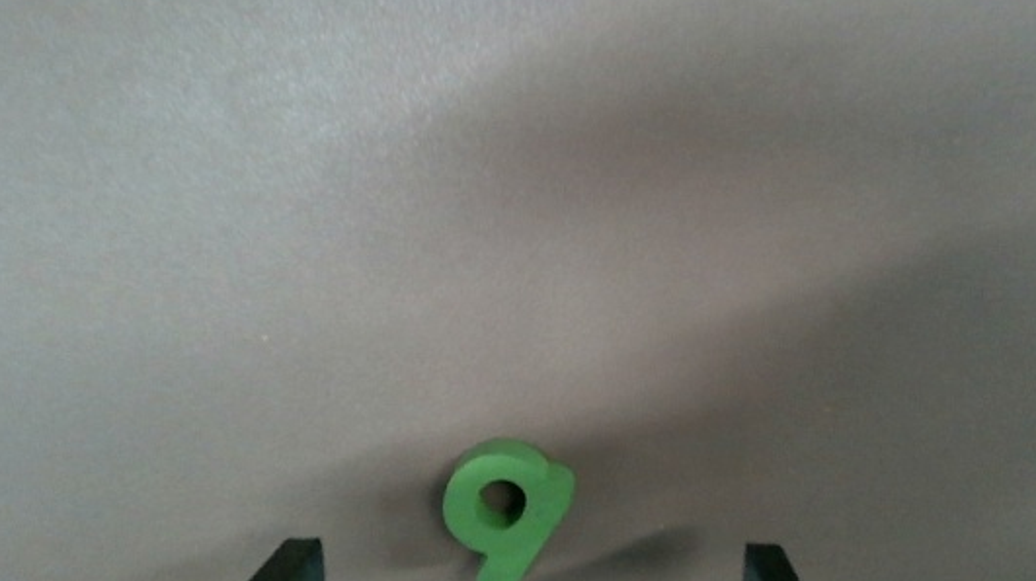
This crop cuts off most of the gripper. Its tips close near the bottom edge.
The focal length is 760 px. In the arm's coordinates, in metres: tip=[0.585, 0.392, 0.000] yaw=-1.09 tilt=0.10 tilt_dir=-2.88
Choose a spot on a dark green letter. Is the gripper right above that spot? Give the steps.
Dark green letter: at (504, 513)
Going straight down, the gripper lands at: (542, 551)
Gap right in the picture ≈ -0.007 m
Gap up in the picture ≈ 0.012 m
Picture right, in the arm's axes = (cos(yaw), sin(yaw)) = (cos(-1.09), sin(-1.09)) = (0.462, -0.887)
Picture up, in the arm's axes = (-sin(yaw), cos(yaw)) = (0.887, 0.462)
Move = gap right × picture right + gap up × picture up = -0.007 × (0.462, -0.887) + 0.012 × (0.887, 0.462) = (0.007, 0.012) m
New position = tip + move = (0.585, 0.392) + (0.007, 0.012) = (0.592, 0.404) m
Distance to move = √(0.007² + 0.012²) = 0.014 m
Lined up (within 0.02 m)? 0.014 < 0.02, so yes
